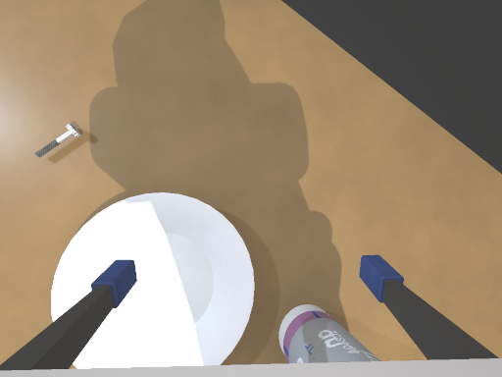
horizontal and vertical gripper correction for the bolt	left 0.157 metres / up 0.055 metres
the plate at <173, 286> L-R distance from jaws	left 0.063 metres
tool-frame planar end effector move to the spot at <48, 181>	left 0.168 metres / up 0.022 metres
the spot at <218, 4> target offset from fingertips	left 0.029 metres / up 0.188 metres / forward 0.177 metres
